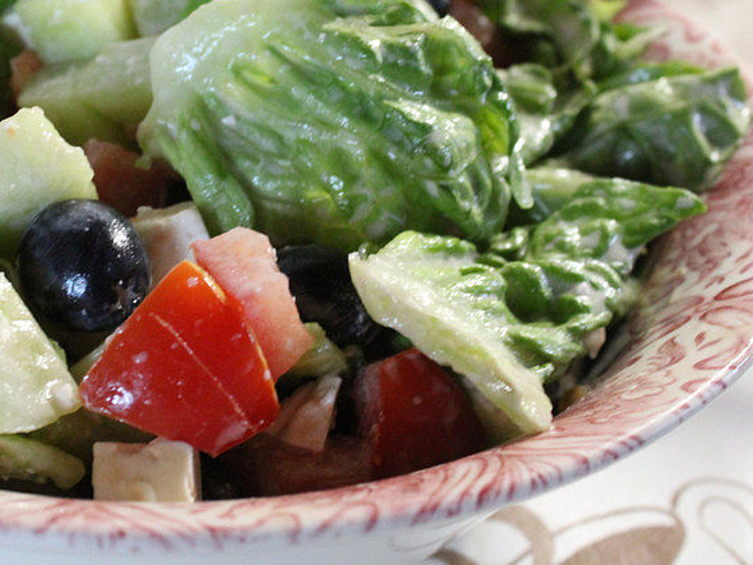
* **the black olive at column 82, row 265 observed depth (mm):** 257
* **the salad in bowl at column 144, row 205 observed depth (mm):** 294
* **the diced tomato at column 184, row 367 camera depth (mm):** 247
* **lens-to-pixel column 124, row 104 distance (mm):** 297
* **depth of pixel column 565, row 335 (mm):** 272
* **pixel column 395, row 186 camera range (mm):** 273
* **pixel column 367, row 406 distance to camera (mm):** 261
